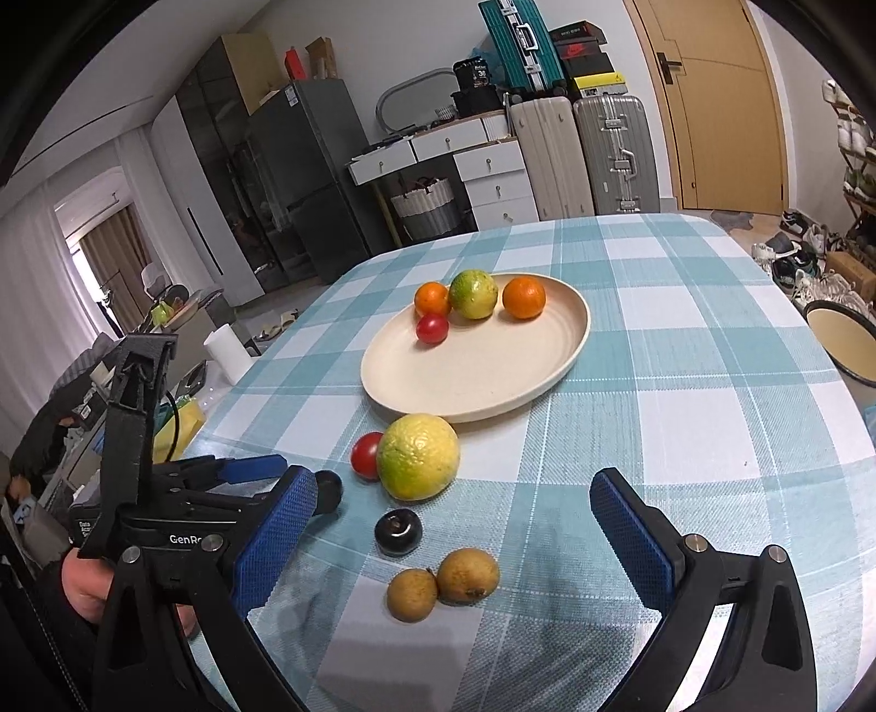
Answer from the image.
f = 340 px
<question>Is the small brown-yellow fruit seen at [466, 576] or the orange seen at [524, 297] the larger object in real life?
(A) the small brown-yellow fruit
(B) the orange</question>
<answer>B</answer>
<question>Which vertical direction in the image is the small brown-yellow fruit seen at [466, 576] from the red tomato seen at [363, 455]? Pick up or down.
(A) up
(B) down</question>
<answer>B</answer>
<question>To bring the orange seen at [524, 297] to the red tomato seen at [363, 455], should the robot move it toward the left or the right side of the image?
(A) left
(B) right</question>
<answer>A</answer>
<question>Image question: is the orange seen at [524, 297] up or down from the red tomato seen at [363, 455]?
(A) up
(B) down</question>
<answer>A</answer>
